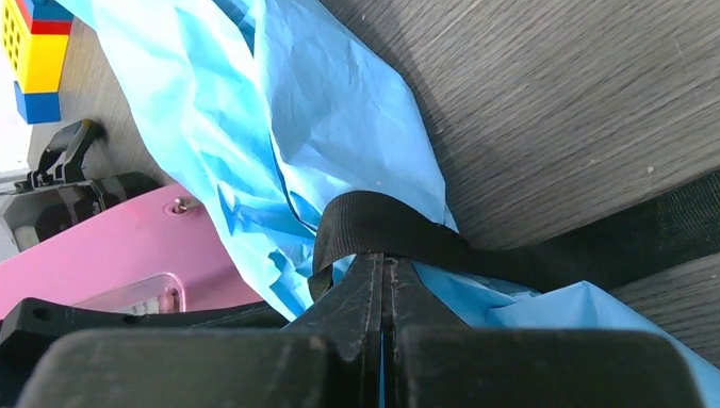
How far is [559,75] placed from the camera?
157 millimetres

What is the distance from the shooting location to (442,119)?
0.196 metres

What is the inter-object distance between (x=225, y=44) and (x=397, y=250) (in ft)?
0.385

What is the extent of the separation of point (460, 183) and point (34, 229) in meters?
0.311

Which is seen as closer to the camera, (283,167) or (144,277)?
(283,167)

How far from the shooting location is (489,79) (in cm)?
17.6

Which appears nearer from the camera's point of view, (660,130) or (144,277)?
(660,130)

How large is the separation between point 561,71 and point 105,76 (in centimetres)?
41.7

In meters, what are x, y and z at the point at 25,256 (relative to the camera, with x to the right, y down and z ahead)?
(-0.184, 0.029, 0.266)

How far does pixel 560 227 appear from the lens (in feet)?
0.559

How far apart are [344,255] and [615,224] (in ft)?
0.318

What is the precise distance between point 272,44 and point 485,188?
0.334 feet

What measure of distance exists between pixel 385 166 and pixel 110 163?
1.319 ft

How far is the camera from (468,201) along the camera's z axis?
0.647 feet

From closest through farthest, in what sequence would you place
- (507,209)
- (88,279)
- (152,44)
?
(507,209)
(152,44)
(88,279)

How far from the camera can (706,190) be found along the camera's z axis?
0.134 metres

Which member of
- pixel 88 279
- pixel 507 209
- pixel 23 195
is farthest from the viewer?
pixel 23 195

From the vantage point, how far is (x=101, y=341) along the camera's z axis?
0.036 metres

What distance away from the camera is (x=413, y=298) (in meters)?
0.098

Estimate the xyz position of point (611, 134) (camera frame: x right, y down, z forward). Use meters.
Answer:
(0.086, -0.024, 0.150)

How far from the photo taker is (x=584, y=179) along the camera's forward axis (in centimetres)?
16.0

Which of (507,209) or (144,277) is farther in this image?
(144,277)

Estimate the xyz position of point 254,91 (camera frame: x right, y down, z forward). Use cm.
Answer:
(-4.2, -4.5, 18.8)
